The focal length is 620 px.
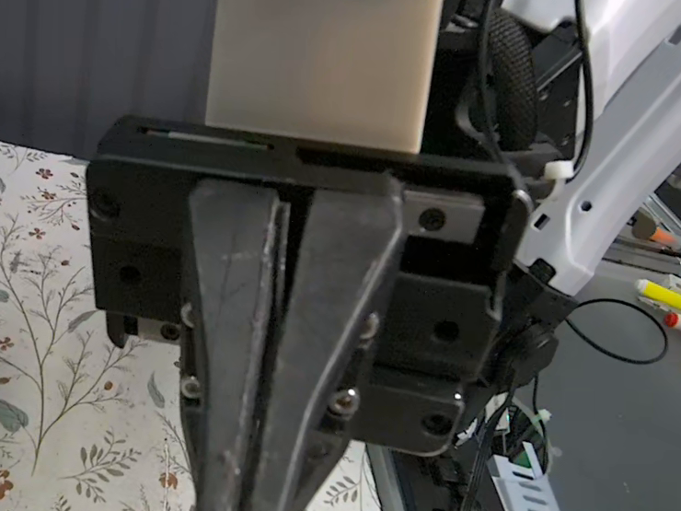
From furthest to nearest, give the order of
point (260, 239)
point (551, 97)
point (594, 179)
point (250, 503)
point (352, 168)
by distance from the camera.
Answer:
point (594, 179) → point (551, 97) → point (352, 168) → point (260, 239) → point (250, 503)

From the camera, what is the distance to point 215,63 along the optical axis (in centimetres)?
14.2

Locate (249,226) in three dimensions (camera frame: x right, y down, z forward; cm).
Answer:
(-1.9, -0.5, 12.7)

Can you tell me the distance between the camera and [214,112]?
0.152 m

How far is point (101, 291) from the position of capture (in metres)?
0.160

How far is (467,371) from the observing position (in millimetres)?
166

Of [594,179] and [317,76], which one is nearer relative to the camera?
[317,76]

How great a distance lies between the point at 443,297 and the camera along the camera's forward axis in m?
0.158

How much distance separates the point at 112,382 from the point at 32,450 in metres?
0.077

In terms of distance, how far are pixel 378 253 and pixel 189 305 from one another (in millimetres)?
40

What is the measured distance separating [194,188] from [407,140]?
0.166ft

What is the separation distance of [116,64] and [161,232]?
0.537 metres

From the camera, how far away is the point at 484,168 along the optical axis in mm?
159

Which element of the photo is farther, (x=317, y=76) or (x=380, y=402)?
(x=380, y=402)

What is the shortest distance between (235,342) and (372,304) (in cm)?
2.8

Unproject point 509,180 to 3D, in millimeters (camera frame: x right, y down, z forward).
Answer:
(36, -15, 158)

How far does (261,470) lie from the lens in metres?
0.098

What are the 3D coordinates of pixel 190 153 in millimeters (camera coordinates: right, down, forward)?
(-35, -22, 142)

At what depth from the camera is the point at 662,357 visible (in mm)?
713

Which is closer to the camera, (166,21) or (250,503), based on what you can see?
(250,503)

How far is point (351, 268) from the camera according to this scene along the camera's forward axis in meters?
0.124

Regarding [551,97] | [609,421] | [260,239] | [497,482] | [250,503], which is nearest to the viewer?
[250,503]

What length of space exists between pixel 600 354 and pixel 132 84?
1.724 ft
